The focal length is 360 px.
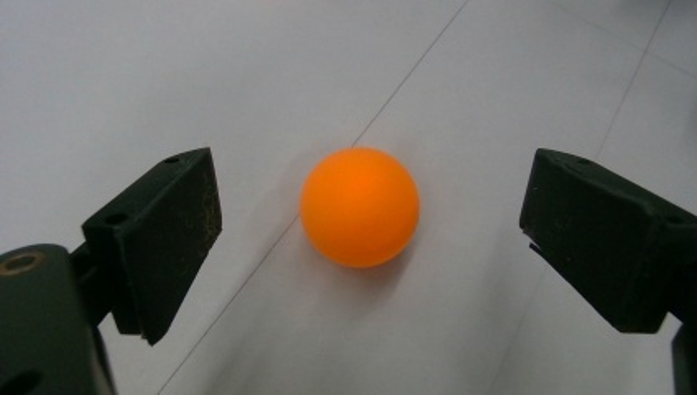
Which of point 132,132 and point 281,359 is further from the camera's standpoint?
point 132,132

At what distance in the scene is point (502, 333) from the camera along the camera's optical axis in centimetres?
13.1

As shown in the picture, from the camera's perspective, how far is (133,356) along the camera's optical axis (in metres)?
0.118

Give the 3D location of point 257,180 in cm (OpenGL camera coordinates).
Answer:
(-3.7, 0.7, -14.4)

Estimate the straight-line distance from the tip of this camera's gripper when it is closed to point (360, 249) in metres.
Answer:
0.020

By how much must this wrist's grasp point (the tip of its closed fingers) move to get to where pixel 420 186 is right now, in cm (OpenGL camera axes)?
(2.5, 0.0, -4.2)

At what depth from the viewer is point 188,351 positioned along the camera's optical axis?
12.0cm

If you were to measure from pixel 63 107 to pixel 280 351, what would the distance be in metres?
0.134

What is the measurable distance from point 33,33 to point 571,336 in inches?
10.19

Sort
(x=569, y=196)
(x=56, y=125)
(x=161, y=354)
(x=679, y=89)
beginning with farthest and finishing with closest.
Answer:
(x=679, y=89) → (x=56, y=125) → (x=161, y=354) → (x=569, y=196)

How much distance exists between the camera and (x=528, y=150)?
0.525 feet

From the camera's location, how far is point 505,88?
17.2 centimetres

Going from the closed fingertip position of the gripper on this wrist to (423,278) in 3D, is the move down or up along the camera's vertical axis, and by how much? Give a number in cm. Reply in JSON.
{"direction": "down", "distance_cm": 3.5}

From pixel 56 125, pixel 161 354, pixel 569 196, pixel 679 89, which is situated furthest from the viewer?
pixel 679 89

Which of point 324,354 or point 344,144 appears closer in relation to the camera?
point 324,354

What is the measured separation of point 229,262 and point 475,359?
0.096 meters

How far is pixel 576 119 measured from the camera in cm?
16.9

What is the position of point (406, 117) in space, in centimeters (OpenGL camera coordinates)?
(2.6, 3.6, -16.1)

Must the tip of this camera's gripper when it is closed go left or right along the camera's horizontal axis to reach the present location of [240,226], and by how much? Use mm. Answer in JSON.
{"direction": "left", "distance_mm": 46}

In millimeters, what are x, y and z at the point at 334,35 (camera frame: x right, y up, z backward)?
(-7, 80, -174)

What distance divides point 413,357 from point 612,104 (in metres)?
0.156

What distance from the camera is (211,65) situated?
162 mm

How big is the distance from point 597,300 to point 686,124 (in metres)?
0.161

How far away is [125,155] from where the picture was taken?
14.3 centimetres

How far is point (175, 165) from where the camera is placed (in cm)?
8.4

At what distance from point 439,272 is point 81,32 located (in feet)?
0.625

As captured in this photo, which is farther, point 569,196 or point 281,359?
point 281,359
